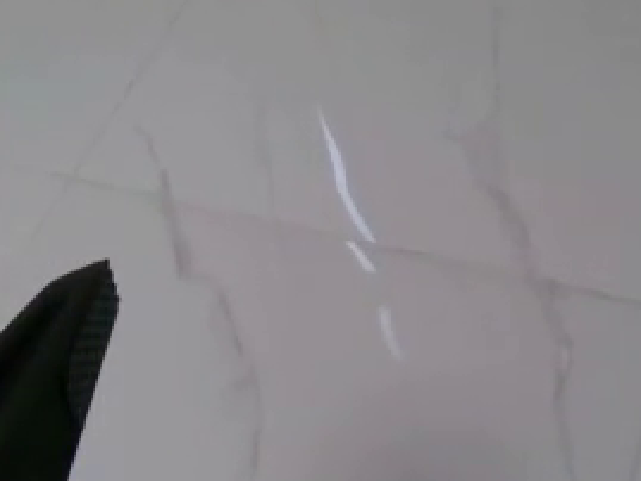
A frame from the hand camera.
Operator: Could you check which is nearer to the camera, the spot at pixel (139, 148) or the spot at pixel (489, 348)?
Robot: The spot at pixel (489, 348), I think.
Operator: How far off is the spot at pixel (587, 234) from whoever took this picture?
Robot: Approximately 84.1 cm.
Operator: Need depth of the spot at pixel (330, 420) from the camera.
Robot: It's about 79.3 cm away.
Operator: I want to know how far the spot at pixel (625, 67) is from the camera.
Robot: I'd say 95.0 cm.
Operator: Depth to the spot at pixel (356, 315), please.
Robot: About 85.2 cm.
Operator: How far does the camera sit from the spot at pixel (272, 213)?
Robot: Around 95.5 cm.
